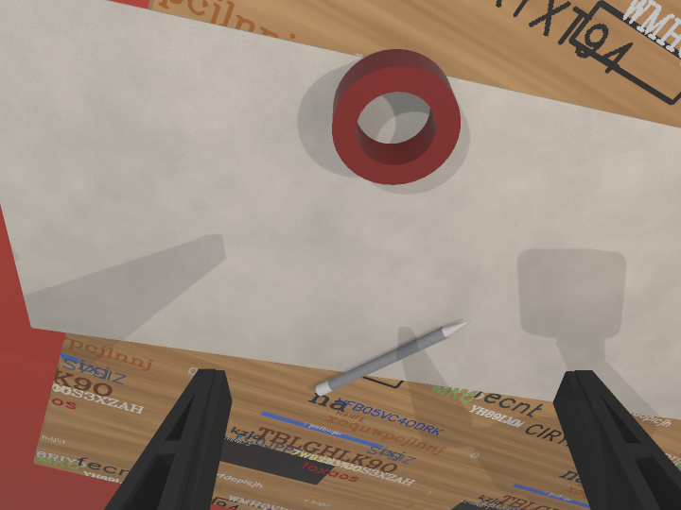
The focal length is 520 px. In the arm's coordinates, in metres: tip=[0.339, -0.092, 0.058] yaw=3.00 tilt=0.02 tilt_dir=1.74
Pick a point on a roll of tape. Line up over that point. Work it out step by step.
Roll of tape: at (412, 150)
Where the gripper would land: (372, 131)
Error right in the picture: about 0.018 m
Error up in the picture: about -0.004 m
Picture right, in the arm's axes = (cos(yaw), sin(yaw)) = (cos(3.00), sin(3.00)) = (-0.990, 0.141)
Picture up, in the arm's axes = (-sin(yaw), cos(yaw)) = (-0.141, -0.990)
Move = error right * picture right + error up * picture up = 0.018 * (-0.990, 0.141) + (-0.004) * (-0.141, -0.990) = (-0.017, 0.006) m
New position = tip + move = (0.339, -0.092) + (-0.017, 0.006) = (0.322, -0.086) m
Distance to move = sqrt((-0.017)^2 + 0.006^2) = 0.018 m
Lined up already (within 0.02 m)? 0.018 < 0.02, so yes
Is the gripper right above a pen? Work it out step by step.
Pen: at (388, 358)
Where the gripper would land: (372, 131)
Error right in the picture: about 0.014 m
Error up in the picture: about -0.149 m
Picture right, in the arm's axes = (cos(yaw), sin(yaw)) = (cos(3.00), sin(3.00)) = (-0.990, 0.141)
Picture up, in the arm's axes = (-sin(yaw), cos(yaw)) = (-0.141, -0.990)
Move = error right * picture right + error up * picture up = 0.014 * (-0.990, 0.141) + (-0.149) * (-0.141, -0.990) = (0.007, 0.149) m
New position = tip + move = (0.339, -0.092) + (0.007, 0.149) = (0.346, 0.057) m
Distance to move = sqrt(0.007^2 + 0.149^2) = 0.149 m
Lined up (within 0.02 m)? 0.149 >= 0.02, so no
